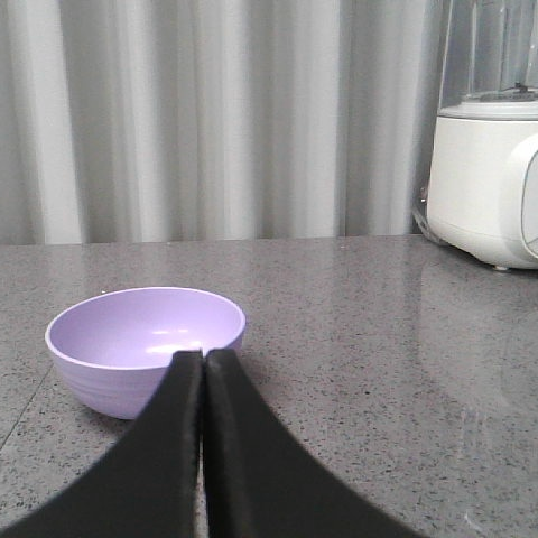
Gripper needs to go left or right to reach the glossy lavender-purple plastic bowl?
Left.
From the camera, how far is the glossy lavender-purple plastic bowl?
About 16.3 inches.
